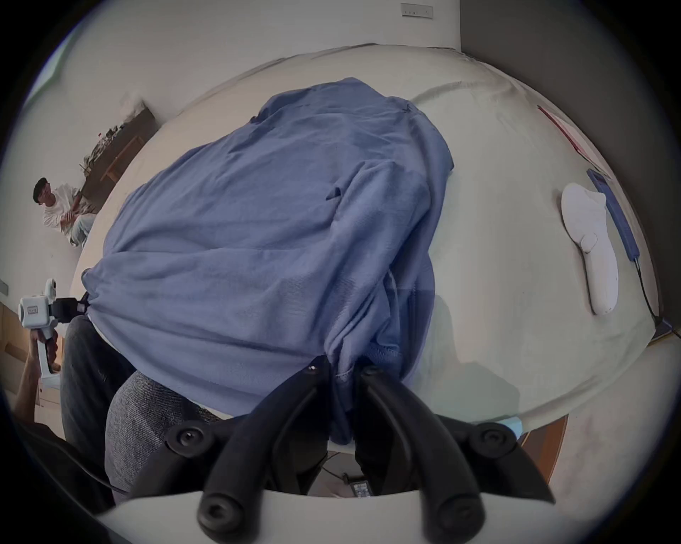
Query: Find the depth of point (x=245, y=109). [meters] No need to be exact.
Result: About 0.30 meters
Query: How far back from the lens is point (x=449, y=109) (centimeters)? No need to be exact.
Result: About 19 centimeters
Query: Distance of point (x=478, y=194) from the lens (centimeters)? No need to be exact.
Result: About 14 centimeters
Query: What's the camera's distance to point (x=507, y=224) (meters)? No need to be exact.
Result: About 0.12 meters
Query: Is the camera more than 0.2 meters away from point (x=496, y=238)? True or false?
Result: False
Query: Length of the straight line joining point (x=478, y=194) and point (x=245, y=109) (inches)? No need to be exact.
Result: About 18 inches
